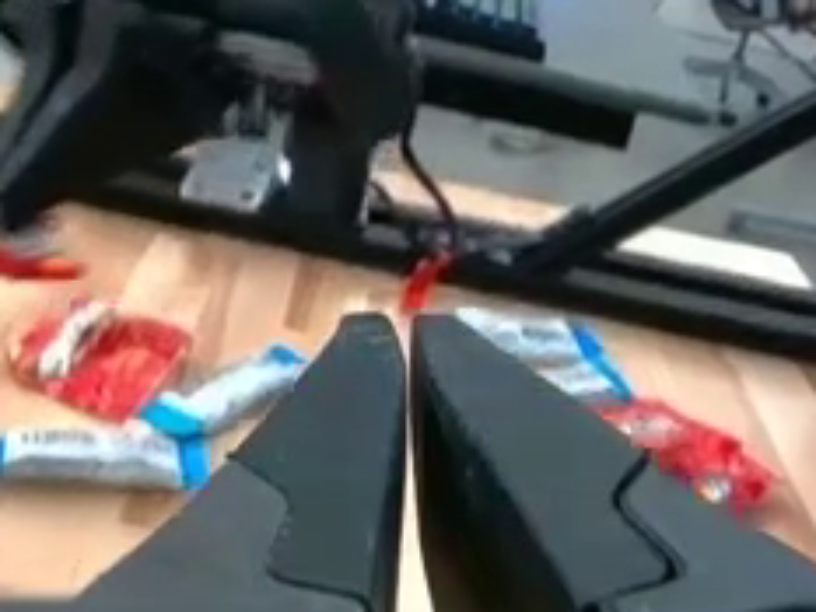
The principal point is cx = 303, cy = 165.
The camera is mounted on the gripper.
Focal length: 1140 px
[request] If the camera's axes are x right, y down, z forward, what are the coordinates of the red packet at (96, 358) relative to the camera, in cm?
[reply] -9.9, 9.2, 53.9
